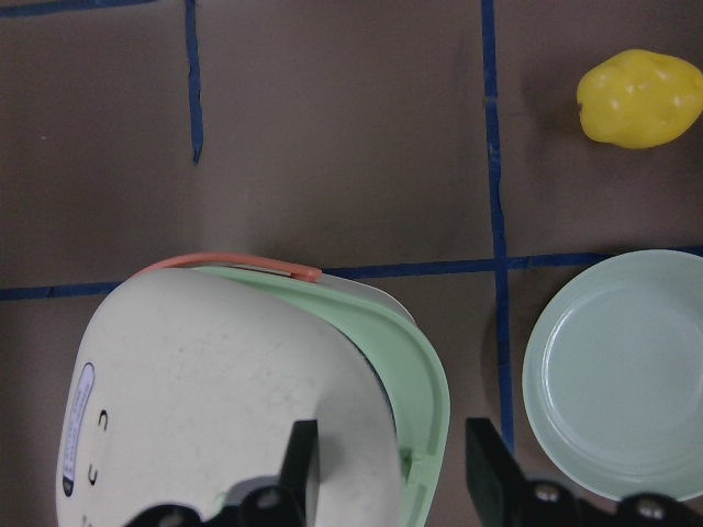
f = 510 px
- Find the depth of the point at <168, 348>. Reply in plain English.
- Measured from the camera, the point at <168, 348> is 218 millimeters away.
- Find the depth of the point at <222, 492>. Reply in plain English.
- Measured from the camera, the point at <222, 492> is 191 millimeters away.
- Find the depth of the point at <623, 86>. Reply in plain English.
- Measured from the camera, the point at <623, 86> is 358 millimeters away.
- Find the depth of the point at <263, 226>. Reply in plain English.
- Measured from the camera, the point at <263, 226> is 426 millimeters away.
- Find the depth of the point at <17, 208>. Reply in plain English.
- Measured from the camera, the point at <17, 208> is 437 millimeters away.
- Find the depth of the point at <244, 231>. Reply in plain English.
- Measured from the camera, the point at <244, 231> is 427 millimeters away.
